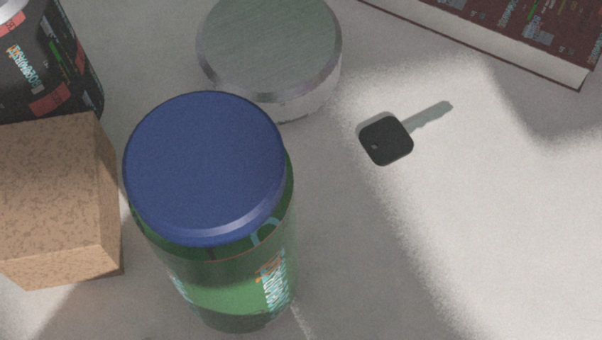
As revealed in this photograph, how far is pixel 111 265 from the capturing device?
362 mm

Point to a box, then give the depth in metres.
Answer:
(59, 202), 0.345 metres

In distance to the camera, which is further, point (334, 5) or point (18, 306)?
point (334, 5)

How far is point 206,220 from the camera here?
234 mm

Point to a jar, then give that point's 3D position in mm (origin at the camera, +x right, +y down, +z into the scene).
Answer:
(216, 206), at (-28, 12, 237)

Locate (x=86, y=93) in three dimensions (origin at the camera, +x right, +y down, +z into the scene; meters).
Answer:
(-0.118, -0.043, 0.389)

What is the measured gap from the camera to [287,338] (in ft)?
1.192

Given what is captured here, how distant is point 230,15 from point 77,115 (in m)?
0.106

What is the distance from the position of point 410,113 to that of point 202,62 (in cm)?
12.6

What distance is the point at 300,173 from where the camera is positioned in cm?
40.3

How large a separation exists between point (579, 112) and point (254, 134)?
250 millimetres

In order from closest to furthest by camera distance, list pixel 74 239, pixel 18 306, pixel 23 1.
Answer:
pixel 23 1 < pixel 74 239 < pixel 18 306

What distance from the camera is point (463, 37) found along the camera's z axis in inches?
17.14

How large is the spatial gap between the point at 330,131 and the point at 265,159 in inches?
6.87

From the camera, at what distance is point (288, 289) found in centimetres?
33.8

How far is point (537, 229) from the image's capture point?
38.7 cm

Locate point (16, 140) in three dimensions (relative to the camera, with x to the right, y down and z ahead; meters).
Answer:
(-0.145, -0.015, 0.360)

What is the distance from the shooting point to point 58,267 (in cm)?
35.1
